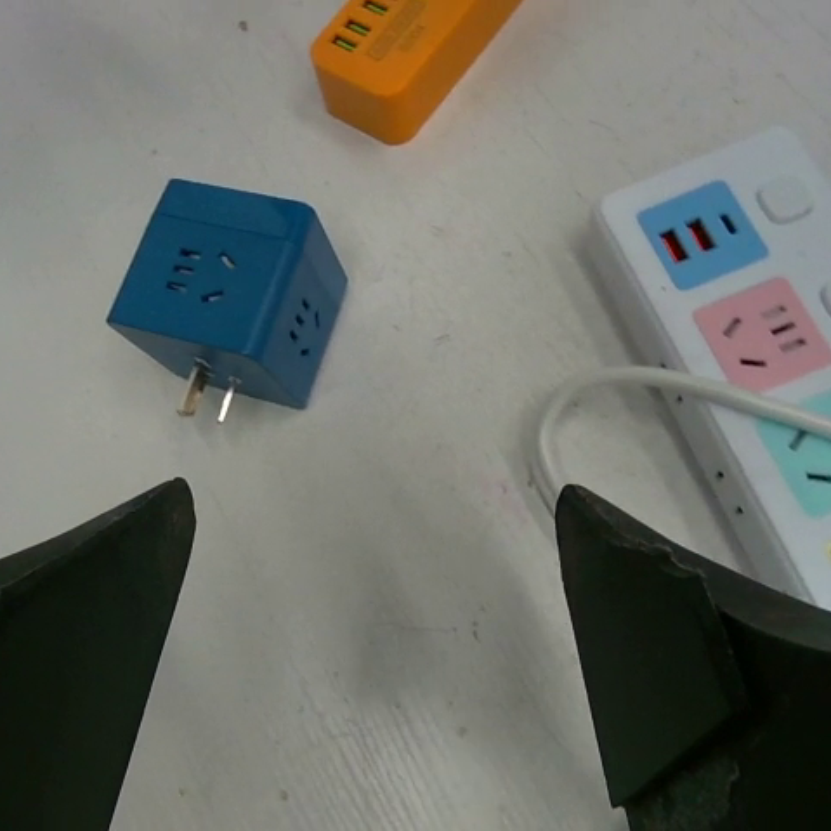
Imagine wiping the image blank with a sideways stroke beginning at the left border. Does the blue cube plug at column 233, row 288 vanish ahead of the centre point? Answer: Yes.
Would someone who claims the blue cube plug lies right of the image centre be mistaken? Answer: Yes.
